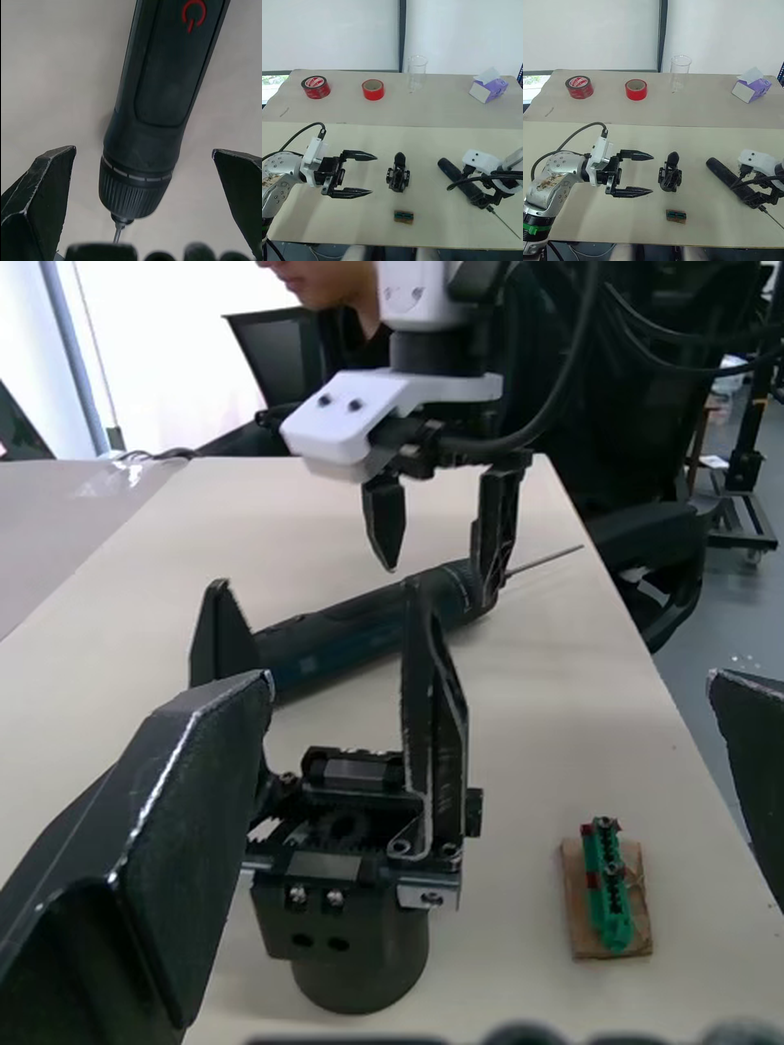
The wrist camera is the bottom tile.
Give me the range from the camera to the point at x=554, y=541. 0.501 metres or so.
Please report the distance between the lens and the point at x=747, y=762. 0.087 metres from the camera.
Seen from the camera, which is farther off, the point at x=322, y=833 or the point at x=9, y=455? the point at x=9, y=455
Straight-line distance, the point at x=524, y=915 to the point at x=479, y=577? roughly 0.193 metres
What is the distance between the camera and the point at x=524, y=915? Estimated at 0.231 metres.
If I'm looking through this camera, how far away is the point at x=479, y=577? About 0.366 metres.
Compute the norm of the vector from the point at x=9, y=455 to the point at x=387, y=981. I get 1.065 metres.
